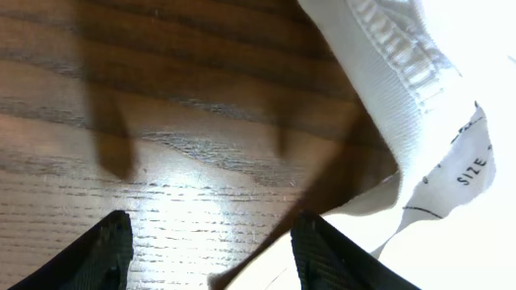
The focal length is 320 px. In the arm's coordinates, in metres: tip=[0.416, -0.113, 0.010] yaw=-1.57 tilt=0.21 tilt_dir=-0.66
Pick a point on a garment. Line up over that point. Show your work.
Garment: pixel (452, 196)
Spot straight below the gripper: (203, 192)
Error right in the image ≈ 0.092 m
Error up in the image ≈ -0.002 m
Image right, in the arm's axes = (cos(yaw), sin(yaw)) = (cos(-1.57), sin(-1.57)) = (0.001, -1.000)
Image up, in the arm's axes = (-sin(yaw), cos(yaw)) = (1.000, 0.001)
Move = error right × image right + error up × image up = 0.092 × (0.001, -1.000) + (-0.002) × (1.000, 0.001) = (-0.002, -0.092) m
Target = tip + move = (0.416, -0.113) + (-0.002, -0.092) = (0.414, -0.205) m
Length of the move = √((-0.002)² + (-0.092)²) = 0.092 m
Lined up already (within 0.02 m)? 0.092 ≥ 0.02, so no
